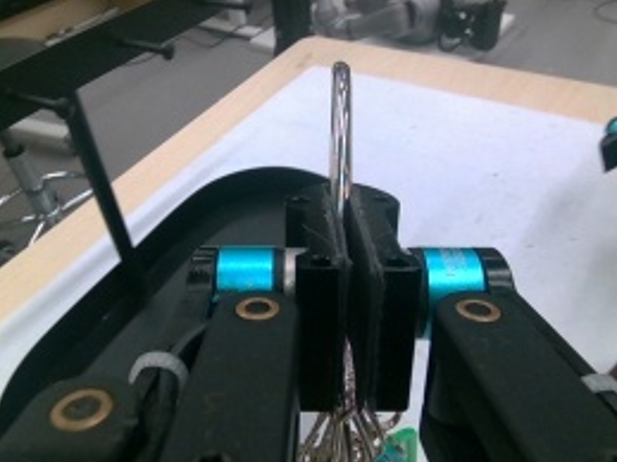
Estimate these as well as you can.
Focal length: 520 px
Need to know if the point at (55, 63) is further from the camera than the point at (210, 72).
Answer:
Nope.
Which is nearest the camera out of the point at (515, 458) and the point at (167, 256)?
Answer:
The point at (515, 458).
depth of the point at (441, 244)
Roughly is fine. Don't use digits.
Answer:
Forty centimetres.
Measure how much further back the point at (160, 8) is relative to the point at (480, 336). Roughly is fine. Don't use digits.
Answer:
Twenty-two centimetres.
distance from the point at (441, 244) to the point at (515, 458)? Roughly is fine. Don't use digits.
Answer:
Thirty-six centimetres.
